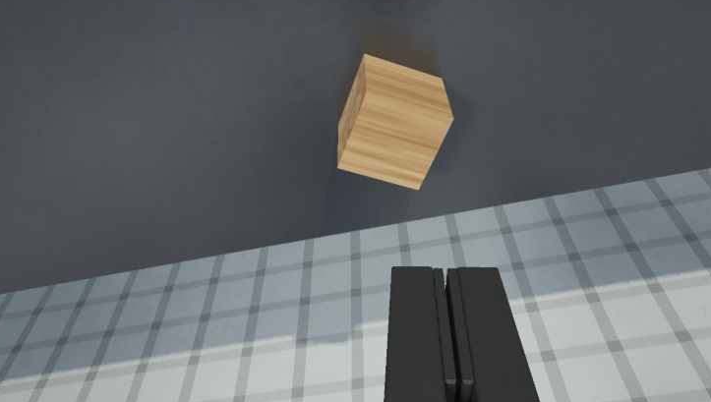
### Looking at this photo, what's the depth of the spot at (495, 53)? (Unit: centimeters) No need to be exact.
~15cm.

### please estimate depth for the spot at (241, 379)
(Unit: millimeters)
~259mm.

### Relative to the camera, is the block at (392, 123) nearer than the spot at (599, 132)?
Yes.

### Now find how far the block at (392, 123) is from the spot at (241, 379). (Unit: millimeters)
~169mm.

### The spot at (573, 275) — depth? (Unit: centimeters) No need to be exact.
~26cm.

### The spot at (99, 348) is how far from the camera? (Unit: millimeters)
~295mm.

